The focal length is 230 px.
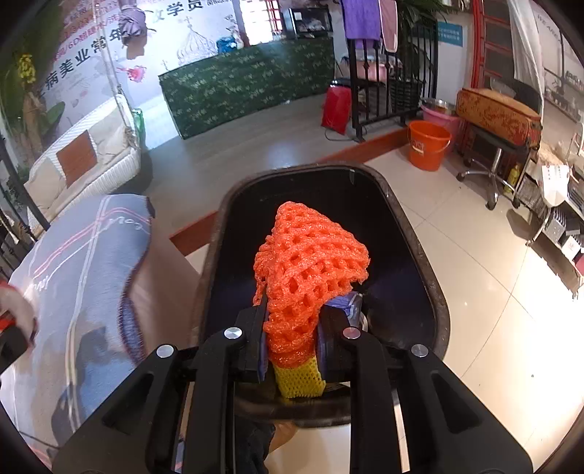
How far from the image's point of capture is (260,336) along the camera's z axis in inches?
3.00

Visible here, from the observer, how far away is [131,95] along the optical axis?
151.3 centimetres

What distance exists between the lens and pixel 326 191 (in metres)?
0.323

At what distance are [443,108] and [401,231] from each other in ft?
5.291

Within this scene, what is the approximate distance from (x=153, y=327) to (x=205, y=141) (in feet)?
6.122

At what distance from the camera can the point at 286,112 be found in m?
1.828

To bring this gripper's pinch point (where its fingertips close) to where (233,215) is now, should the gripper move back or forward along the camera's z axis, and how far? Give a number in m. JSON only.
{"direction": "forward", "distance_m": 0.141}

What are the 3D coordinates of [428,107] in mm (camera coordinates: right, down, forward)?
(982, -949, 1223)

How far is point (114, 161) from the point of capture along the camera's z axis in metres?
0.977

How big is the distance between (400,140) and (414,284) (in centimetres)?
157.5

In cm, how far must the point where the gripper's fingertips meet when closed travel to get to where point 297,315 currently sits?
4.3

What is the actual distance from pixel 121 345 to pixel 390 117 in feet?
5.455

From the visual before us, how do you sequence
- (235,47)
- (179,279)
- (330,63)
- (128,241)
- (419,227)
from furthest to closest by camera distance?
(330,63)
(235,47)
(419,227)
(179,279)
(128,241)

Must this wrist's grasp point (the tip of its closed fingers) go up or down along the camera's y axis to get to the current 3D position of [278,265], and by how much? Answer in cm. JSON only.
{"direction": "up", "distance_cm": 2.4}

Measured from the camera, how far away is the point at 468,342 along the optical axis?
562 millimetres

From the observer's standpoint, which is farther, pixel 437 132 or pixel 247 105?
pixel 247 105

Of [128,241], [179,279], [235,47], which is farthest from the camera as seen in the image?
[235,47]

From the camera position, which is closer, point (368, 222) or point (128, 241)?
point (128, 241)

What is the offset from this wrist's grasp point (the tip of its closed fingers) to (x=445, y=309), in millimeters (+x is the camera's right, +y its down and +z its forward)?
(115, 19, 8)

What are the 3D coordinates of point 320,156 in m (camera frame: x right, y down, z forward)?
(0.146, -0.447, 1.198)

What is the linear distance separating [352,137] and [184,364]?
1.468 metres

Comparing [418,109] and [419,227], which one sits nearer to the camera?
[419,227]

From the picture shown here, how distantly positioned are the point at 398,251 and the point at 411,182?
1.148 metres

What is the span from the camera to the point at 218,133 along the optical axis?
69.22 inches

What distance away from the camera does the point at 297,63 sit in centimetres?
184.8

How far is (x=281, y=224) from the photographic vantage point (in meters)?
0.113

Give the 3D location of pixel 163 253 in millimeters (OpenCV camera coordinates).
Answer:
(-188, 23, 284)
